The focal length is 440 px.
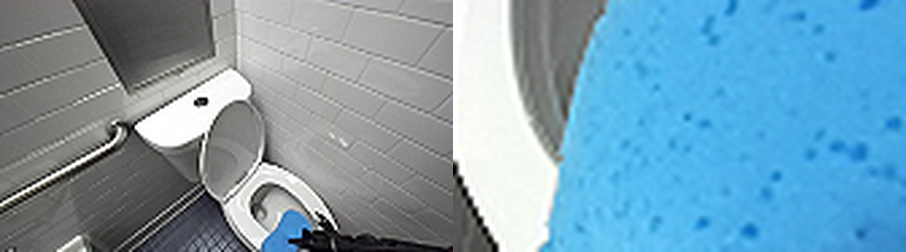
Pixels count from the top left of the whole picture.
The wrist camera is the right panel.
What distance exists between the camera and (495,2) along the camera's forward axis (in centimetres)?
27.3

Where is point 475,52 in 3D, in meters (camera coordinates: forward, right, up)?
(0.290, -0.137, 0.049)

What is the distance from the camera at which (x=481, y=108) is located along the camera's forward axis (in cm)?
29.4

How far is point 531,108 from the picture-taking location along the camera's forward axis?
275 millimetres

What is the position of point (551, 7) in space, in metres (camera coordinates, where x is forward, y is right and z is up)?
(0.294, -0.086, 0.078)

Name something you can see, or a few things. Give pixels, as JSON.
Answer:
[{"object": "sponge", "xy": [792, 168]}]

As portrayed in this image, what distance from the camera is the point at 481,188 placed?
29.9cm

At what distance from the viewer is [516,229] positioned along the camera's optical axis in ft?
0.913

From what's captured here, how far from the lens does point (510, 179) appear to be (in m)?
0.282

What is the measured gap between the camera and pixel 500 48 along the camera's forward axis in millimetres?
276

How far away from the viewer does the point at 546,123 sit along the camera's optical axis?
280 millimetres
